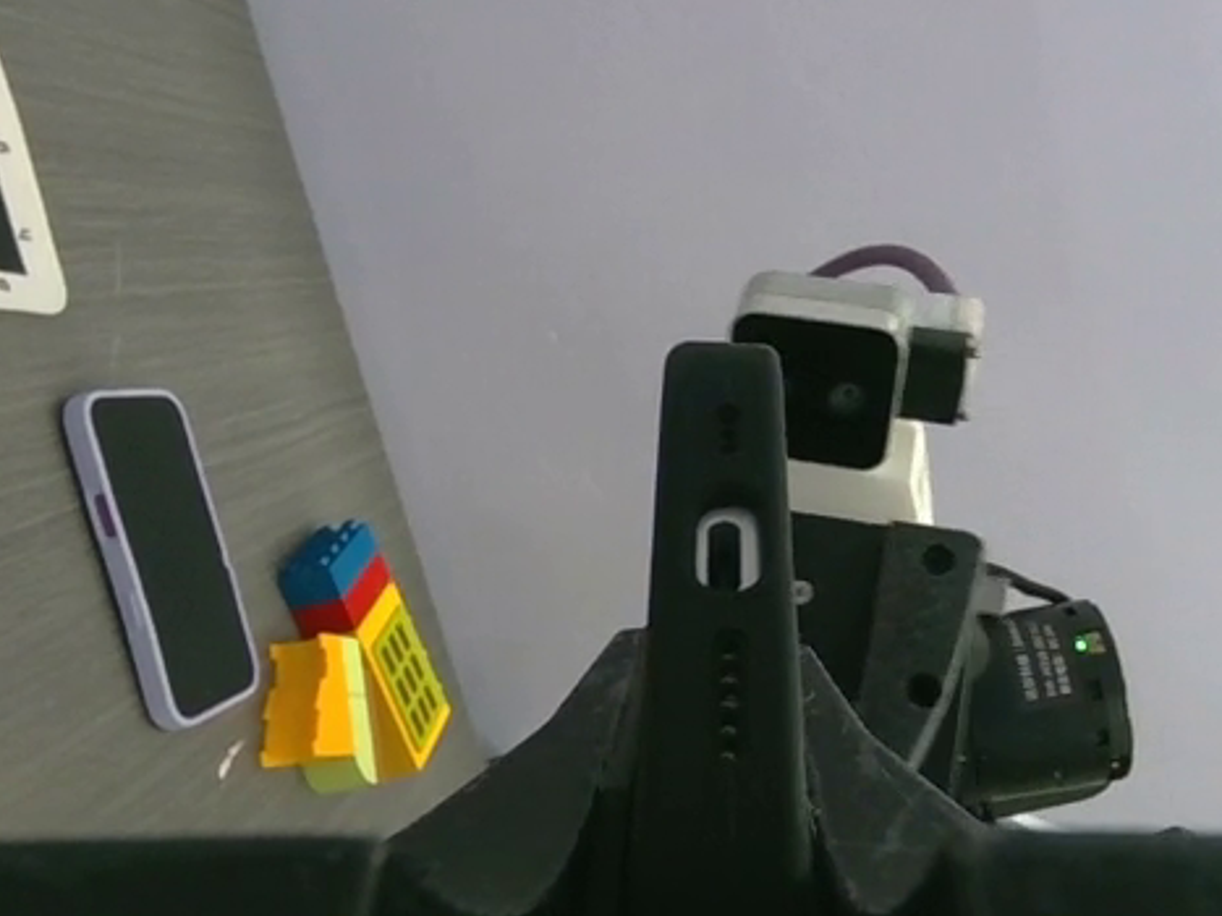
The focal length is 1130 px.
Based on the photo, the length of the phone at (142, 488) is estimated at 152 millimetres.
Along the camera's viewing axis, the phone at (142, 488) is 500 millimetres out.
